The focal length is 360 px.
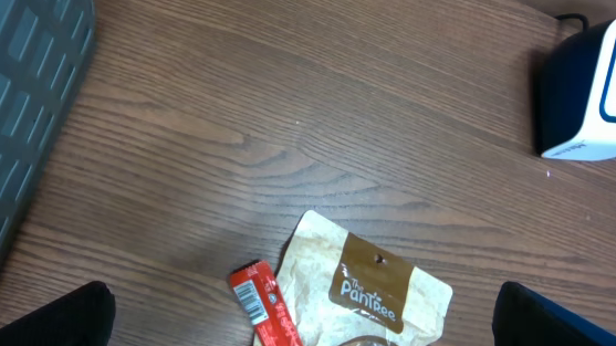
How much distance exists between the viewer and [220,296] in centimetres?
29.0

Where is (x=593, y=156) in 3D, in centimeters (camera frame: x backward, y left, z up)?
(-37.4, -29.3, 1.7)

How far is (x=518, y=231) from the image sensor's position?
0.366 m

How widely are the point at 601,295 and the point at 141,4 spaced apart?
533mm

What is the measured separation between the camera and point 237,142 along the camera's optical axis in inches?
12.25

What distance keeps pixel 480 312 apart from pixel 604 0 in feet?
1.154

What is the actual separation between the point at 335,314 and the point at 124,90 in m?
0.253

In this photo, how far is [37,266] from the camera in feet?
0.857

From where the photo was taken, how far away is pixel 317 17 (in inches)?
13.68

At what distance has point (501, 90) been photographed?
38.6 cm

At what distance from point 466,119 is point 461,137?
2.0 cm

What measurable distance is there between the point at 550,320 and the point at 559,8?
464 mm

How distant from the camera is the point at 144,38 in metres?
0.305

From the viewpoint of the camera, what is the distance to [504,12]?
0.402 m

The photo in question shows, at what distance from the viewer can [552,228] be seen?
0.376 m

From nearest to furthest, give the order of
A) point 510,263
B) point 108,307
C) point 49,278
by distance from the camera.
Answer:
point 108,307 < point 49,278 < point 510,263

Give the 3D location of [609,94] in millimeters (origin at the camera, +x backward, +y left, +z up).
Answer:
(-320, -265, 69)

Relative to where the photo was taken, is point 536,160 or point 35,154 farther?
point 536,160

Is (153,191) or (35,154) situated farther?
(153,191)

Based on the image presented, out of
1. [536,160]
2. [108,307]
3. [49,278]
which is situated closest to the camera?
[108,307]

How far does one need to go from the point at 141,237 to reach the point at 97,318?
0.695 feet

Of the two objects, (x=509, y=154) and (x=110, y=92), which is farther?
(x=509, y=154)

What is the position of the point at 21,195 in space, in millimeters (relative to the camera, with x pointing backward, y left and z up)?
(-230, 190, -15)
